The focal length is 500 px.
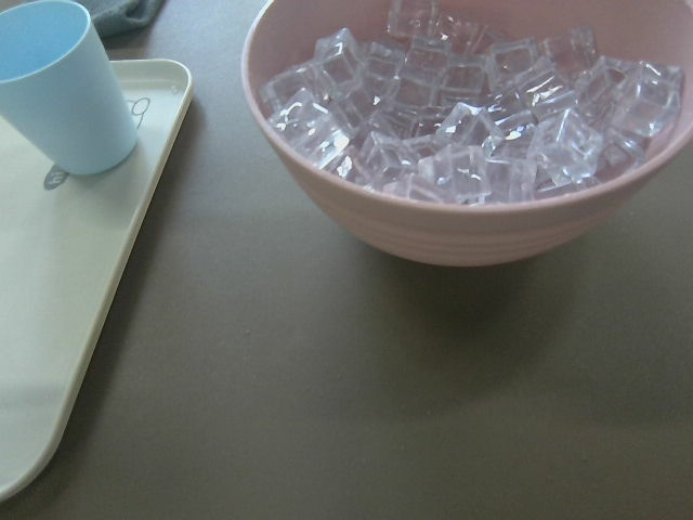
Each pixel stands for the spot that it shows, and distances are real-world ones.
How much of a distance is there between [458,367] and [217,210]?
0.553 ft

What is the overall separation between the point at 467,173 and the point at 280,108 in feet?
0.292

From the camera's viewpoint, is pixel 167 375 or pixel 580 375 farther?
pixel 167 375

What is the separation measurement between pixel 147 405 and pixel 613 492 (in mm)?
209

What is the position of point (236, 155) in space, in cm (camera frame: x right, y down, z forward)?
(-7.2, -7.0, 32.8)

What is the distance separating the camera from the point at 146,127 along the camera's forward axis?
0.352 m

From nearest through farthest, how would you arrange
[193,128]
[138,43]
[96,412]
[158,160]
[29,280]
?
[96,412], [29,280], [158,160], [193,128], [138,43]

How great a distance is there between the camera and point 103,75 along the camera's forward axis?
0.973 ft

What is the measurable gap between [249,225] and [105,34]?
0.248 meters

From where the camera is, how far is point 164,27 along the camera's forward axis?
421 millimetres

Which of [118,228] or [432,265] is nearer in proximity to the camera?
[432,265]

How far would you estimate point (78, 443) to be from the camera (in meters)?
0.237

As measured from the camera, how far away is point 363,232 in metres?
0.191

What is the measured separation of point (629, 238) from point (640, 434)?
10.2 cm

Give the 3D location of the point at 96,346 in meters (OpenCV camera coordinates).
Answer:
(-0.131, 0.044, 0.264)

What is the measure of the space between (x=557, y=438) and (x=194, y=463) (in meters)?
0.159

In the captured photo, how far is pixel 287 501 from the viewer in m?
0.213

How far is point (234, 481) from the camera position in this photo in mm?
220

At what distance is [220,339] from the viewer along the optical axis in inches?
10.17

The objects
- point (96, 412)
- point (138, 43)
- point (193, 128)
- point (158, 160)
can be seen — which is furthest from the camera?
point (138, 43)

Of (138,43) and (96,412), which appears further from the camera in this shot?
(138,43)

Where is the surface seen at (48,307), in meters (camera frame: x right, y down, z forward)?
(-0.165, 0.024, 0.277)

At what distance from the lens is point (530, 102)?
24.7 centimetres
